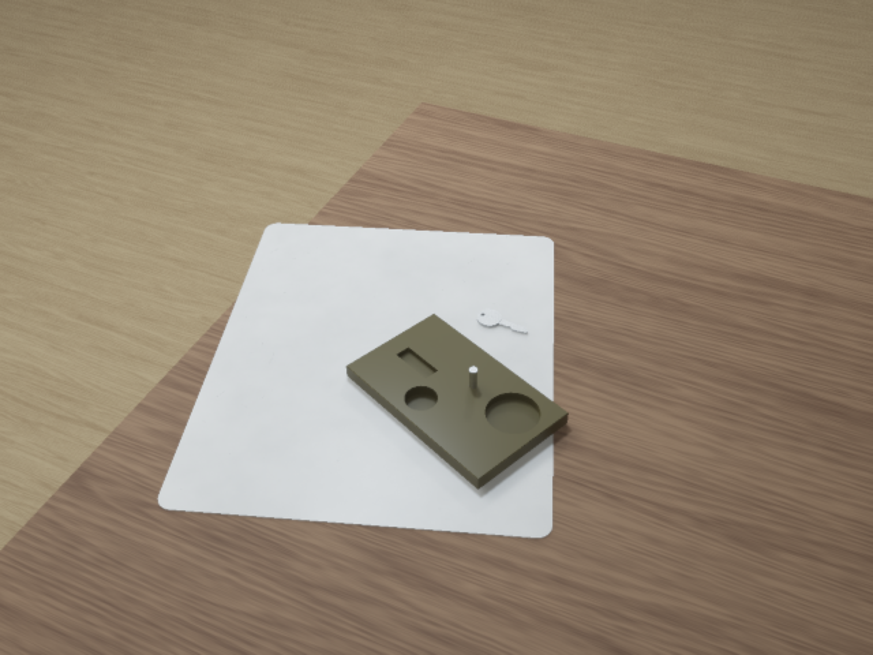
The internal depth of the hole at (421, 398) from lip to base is 0.4 inches.
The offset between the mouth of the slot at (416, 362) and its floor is 0.2 inches.
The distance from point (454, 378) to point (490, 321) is 3.6 inches.
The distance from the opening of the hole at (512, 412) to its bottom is 0.3 inches.
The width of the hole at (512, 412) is 1.8 inches.
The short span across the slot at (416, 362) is 0.6 inches.
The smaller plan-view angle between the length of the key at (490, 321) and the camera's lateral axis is 39 deg.
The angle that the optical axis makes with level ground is 42 deg.
